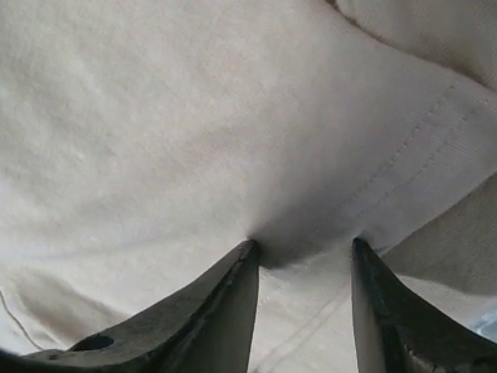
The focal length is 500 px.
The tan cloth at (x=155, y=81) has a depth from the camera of 134 mm.
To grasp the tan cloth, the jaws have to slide left.
